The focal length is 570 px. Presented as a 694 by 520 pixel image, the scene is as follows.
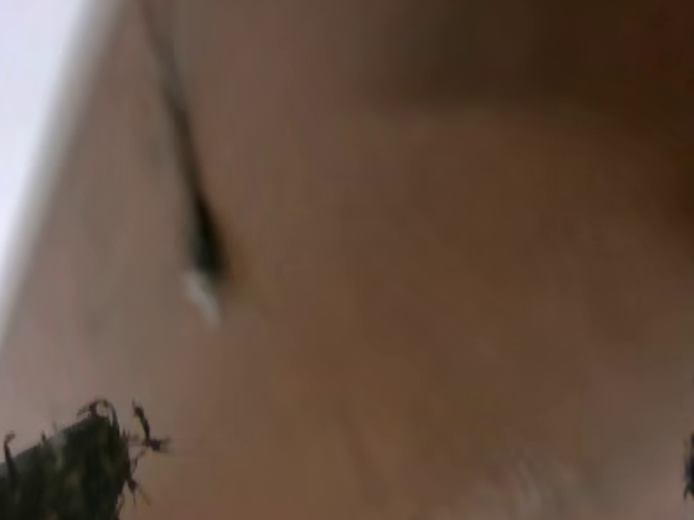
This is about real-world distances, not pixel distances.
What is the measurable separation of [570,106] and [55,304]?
0.376 meters

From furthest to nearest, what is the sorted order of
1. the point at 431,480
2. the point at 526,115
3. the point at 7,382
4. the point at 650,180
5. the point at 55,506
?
the point at 7,382 > the point at 431,480 > the point at 526,115 > the point at 650,180 > the point at 55,506

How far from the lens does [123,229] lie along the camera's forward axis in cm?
32.4

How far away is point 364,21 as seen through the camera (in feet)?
0.618

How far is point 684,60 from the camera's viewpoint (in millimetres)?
123

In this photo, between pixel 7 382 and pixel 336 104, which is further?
pixel 7 382

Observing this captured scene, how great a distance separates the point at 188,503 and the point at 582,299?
0.247 m

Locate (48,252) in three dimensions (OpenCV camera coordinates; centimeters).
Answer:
(-20.4, -0.6, 40.8)

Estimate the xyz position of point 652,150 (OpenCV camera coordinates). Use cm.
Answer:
(7.3, -2.6, 13.0)

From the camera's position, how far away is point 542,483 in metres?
0.161

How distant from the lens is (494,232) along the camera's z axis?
0.534 feet

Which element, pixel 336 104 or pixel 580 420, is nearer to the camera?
pixel 580 420

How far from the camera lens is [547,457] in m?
0.159

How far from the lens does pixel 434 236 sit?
178 mm

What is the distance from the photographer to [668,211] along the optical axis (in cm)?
12.9

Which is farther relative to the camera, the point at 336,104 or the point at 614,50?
the point at 336,104

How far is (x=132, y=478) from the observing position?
35.4 cm

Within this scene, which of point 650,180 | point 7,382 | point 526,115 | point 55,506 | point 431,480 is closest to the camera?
point 55,506

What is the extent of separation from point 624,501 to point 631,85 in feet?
0.350

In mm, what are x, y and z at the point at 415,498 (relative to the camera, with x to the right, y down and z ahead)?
(24, 82, 196)

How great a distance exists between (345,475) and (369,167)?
117mm

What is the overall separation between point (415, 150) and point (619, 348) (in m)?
0.084

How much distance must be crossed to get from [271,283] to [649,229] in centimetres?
14.9
